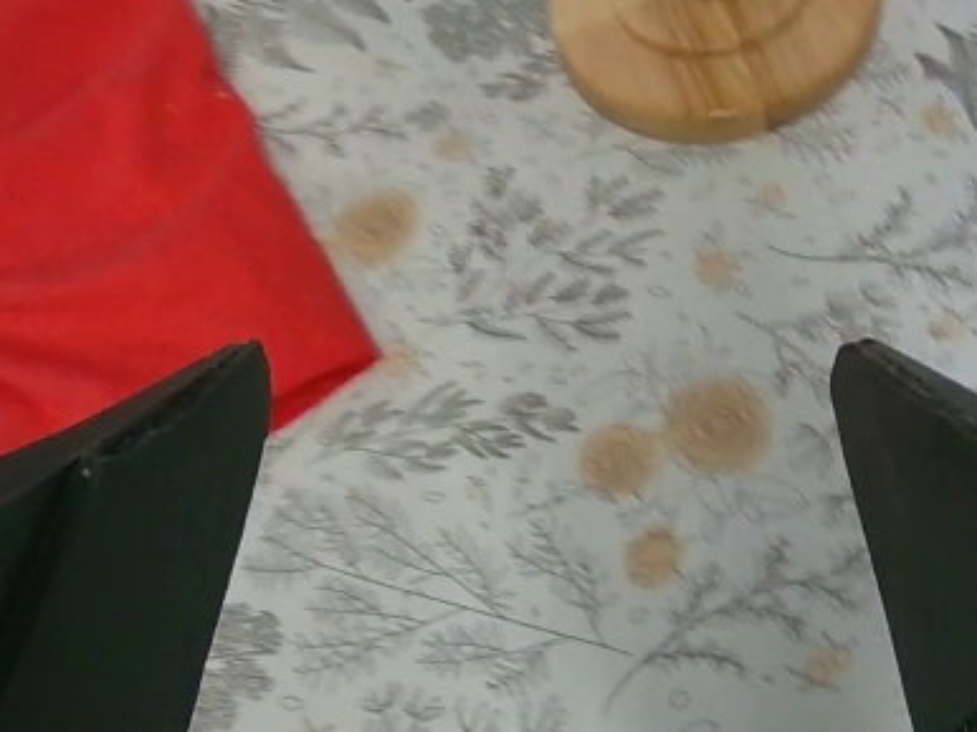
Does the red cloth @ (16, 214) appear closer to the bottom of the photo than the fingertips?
no
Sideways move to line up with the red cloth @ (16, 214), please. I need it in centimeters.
left 26.1 centimeters
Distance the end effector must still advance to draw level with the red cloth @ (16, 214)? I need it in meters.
0.232 meters
